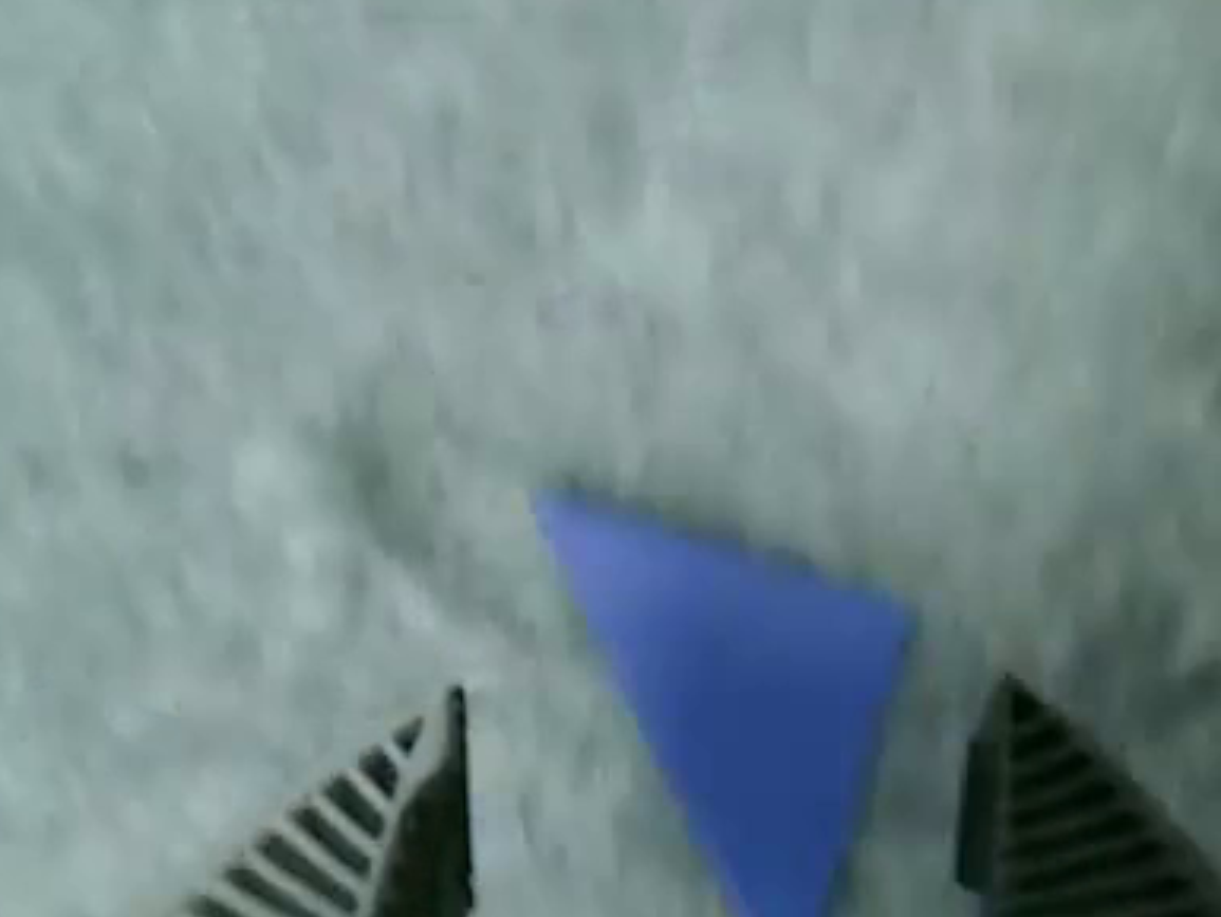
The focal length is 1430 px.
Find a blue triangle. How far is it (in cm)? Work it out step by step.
Position in the image: (753, 664)
Edges: (655, 750), (909, 619)
Size in pixels = √((909 - 655)² + (750 - 619)²) = 286 px
Real size ≈ 3.5 cm
Distance from the camera = focal length × real size / size in pixels = 1430 × 3.5 / 286 = 17.5 cm
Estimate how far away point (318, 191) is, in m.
0.195
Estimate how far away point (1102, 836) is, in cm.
10.1
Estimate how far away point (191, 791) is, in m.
0.182
